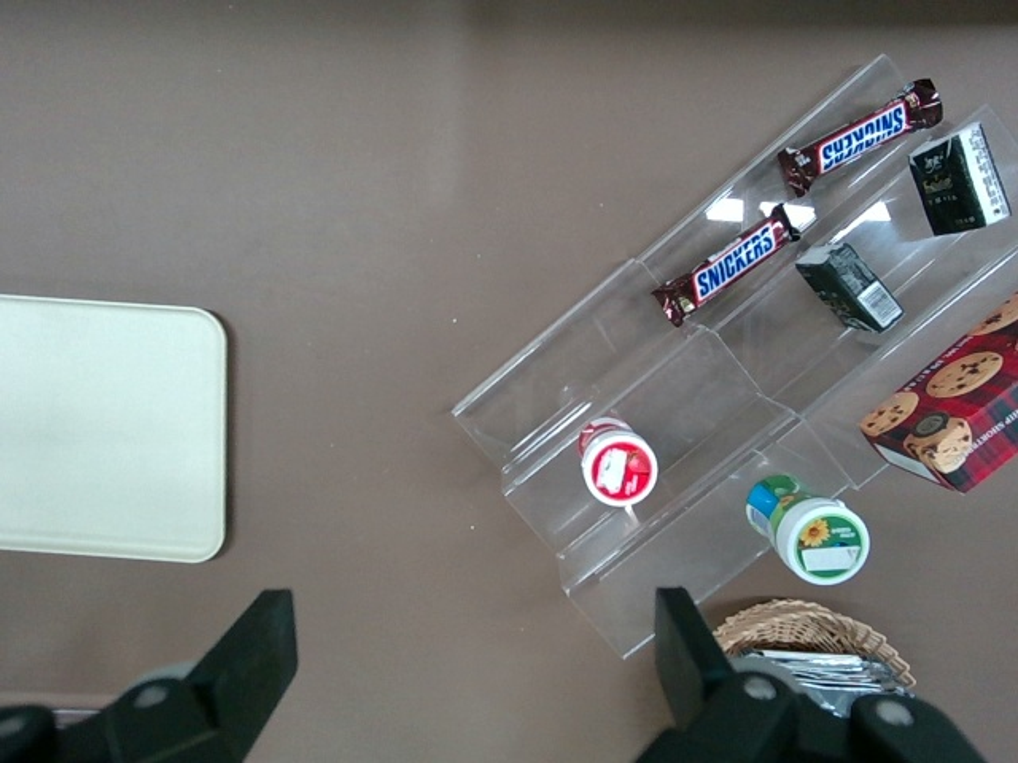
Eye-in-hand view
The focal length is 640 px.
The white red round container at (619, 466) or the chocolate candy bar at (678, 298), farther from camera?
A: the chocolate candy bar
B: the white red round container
A: the chocolate candy bar

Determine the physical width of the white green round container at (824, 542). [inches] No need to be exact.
2 in.

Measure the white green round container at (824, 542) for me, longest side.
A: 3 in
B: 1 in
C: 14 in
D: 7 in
A: 3 in

